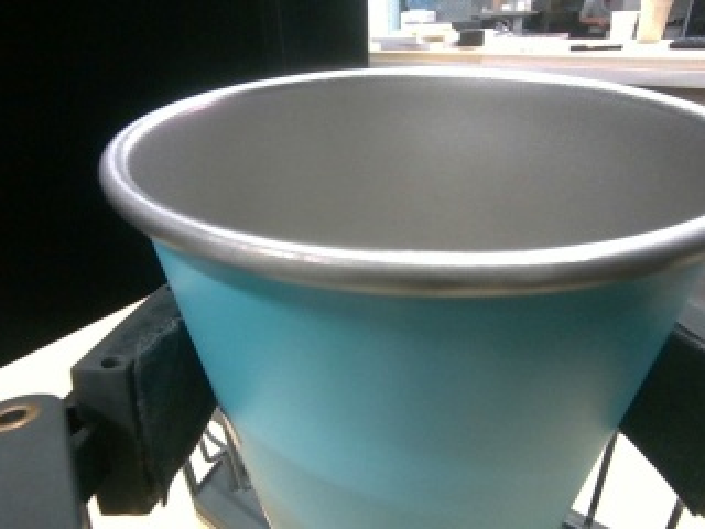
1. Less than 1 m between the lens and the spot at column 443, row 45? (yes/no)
no
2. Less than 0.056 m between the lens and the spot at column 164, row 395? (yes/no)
no
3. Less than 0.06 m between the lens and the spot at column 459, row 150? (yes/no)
no
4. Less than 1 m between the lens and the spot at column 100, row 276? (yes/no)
yes
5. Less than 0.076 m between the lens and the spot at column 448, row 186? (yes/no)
no
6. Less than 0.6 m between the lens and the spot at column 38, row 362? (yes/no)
yes
